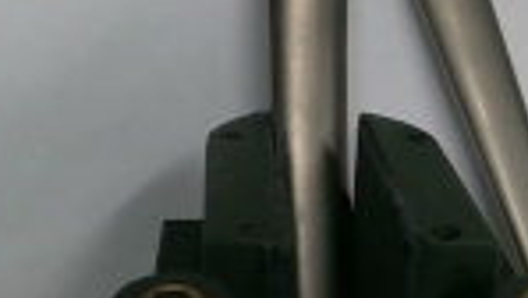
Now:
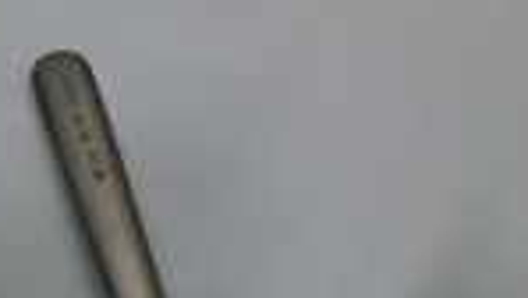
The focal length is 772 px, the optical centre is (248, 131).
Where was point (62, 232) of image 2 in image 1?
[407, 40]
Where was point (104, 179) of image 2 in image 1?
out of view
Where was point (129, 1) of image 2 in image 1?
out of view
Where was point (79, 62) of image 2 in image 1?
out of view
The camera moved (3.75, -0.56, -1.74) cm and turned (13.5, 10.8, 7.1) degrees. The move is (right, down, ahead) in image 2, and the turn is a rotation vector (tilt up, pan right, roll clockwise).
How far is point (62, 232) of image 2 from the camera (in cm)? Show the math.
Same point in image 1: (407, 40)
Lens distortion: small
Without the rotation = (407, 40) rotated by (-13.5, -10.8, -7.1) degrees = (258, 213)
Shift in x = 258 - 62 = 196 px
Pixels from centre = 258 - 248 = 10 px
Depth = (focal length * move right - pixels from centre * move ahead) / shift = (772 * 3.75 - 10 * (-1.74)) / 196 = (2895 - (-17.4)) / 196 = 2912.4 / 196 = 14.9 cm
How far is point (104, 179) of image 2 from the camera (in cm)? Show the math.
Same point in image 1: out of view, so can't triangulate
Depth: about 15.5 cm
